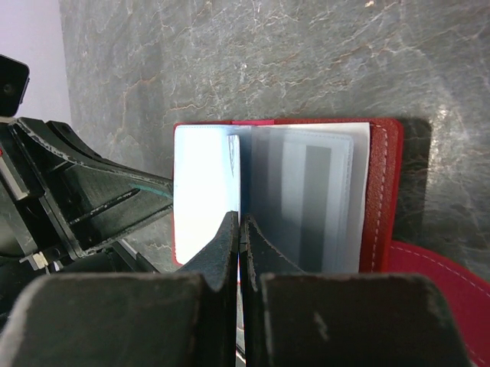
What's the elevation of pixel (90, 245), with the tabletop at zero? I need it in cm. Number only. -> 6.9
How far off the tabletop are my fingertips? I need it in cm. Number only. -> 2.1
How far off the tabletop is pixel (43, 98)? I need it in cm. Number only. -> 3.0
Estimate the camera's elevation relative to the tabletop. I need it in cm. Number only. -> 11.1
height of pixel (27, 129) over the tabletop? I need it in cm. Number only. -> 9.2
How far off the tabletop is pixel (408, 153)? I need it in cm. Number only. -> 0.0
